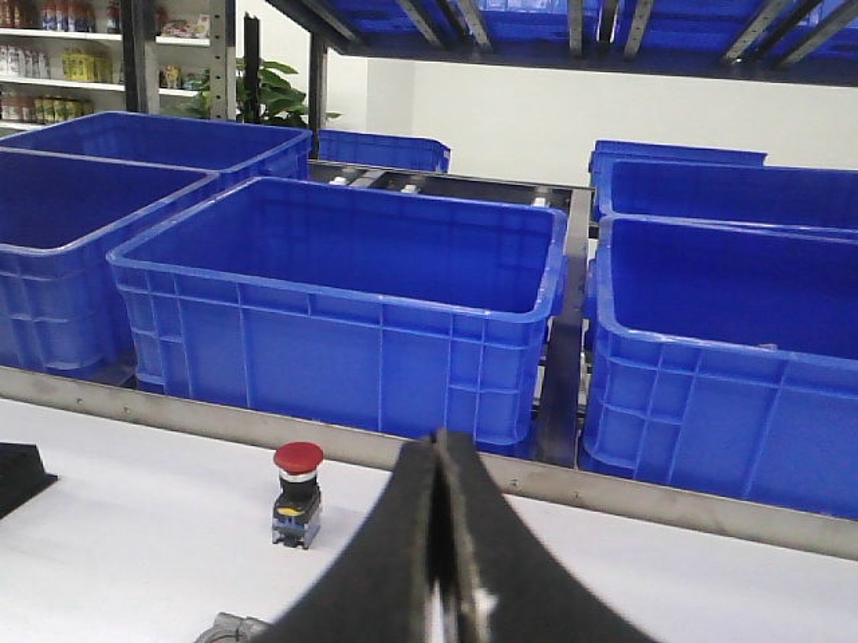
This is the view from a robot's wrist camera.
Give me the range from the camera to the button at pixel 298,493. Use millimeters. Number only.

517

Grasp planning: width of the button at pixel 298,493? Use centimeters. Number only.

3.3

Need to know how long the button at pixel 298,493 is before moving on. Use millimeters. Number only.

83

